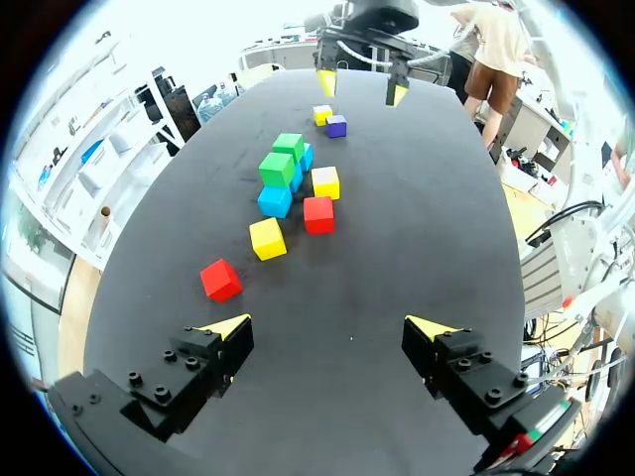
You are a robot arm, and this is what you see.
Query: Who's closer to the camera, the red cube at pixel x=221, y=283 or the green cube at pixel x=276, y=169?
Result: That's the red cube.
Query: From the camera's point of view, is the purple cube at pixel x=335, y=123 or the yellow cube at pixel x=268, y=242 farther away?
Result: The purple cube is the farther one.
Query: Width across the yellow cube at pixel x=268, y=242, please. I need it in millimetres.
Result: I'd put it at 31 millimetres.
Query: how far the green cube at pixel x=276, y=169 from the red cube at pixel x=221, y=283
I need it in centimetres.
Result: ~13.3 centimetres
